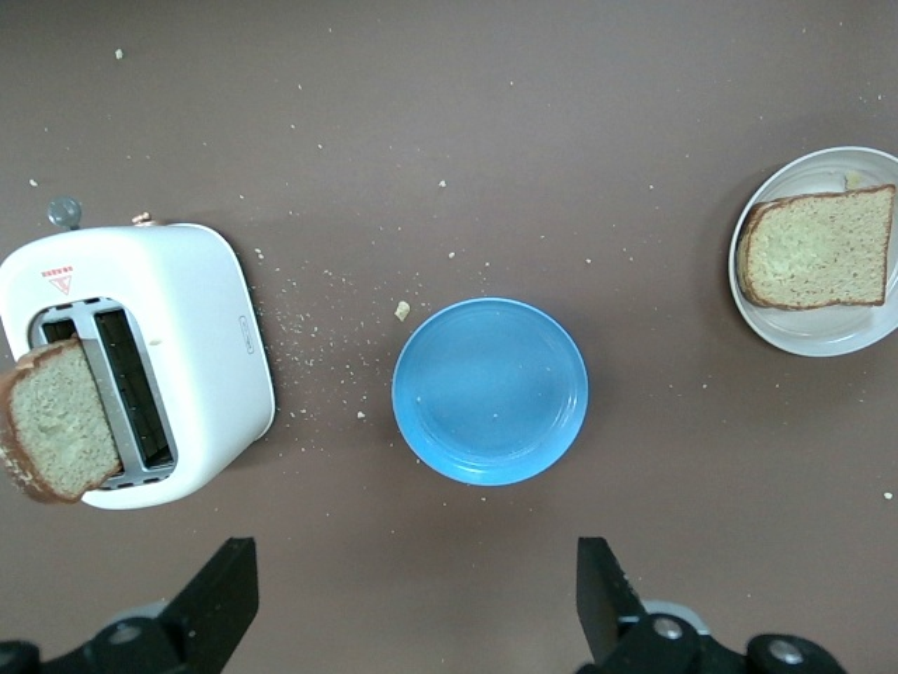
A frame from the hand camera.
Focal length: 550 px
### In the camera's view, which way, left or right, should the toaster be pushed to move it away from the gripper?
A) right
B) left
B

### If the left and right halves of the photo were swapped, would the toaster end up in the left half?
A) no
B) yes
A

